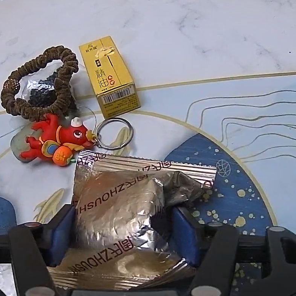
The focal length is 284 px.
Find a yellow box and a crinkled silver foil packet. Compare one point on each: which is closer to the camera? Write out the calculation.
Yellow box: at (113, 78), depth ≈ 21.0 cm
Crinkled silver foil packet: at (126, 216), depth ≈ 12.2 cm
Depths: 12.2 < 21.0
Answer: crinkled silver foil packet
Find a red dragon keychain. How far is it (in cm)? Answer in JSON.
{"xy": [54, 142], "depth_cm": 20.2}
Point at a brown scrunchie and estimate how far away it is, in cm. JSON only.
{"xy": [39, 90], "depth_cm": 22.5}
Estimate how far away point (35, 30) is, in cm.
34.2
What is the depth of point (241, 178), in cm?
17.8
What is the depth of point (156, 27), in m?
0.291
